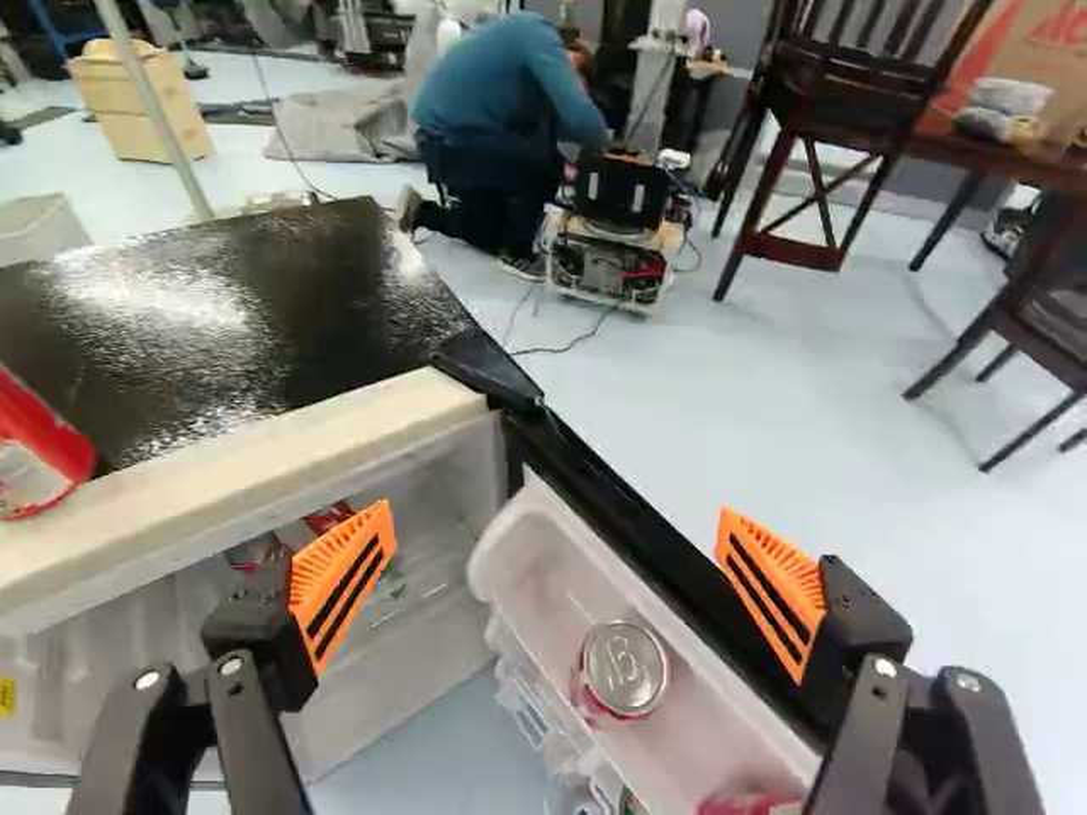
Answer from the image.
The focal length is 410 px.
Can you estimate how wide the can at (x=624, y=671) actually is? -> 2.1 in.
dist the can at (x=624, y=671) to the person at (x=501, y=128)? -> 70.4 in.
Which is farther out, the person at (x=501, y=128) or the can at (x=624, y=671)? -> The person.
